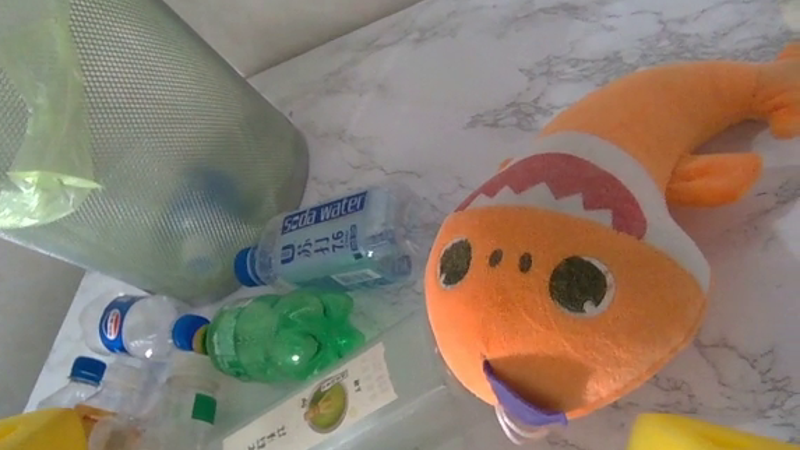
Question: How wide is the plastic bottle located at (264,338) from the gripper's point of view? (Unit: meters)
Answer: 0.057 m

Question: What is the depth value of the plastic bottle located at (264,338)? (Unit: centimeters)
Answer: 35.0 cm

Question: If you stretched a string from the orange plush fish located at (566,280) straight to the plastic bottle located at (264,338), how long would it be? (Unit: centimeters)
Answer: 20.3 cm

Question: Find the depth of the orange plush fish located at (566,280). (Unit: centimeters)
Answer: 21.0 cm

